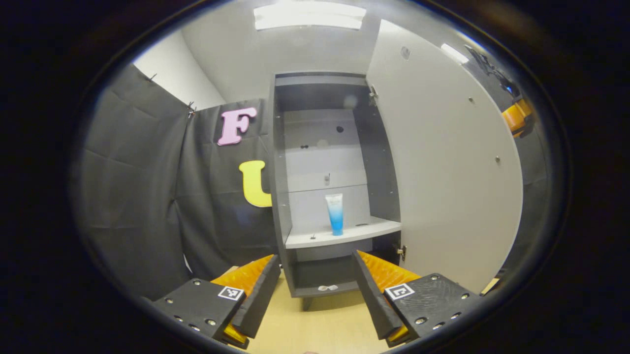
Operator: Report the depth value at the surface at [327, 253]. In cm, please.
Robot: 69.1 cm
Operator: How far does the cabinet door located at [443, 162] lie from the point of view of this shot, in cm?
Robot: 26.5 cm
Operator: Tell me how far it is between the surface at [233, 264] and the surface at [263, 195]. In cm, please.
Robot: 66.0 cm
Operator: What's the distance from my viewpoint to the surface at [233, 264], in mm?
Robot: 894 mm
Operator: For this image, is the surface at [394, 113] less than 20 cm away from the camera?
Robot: no
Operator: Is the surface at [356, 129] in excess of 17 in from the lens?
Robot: yes
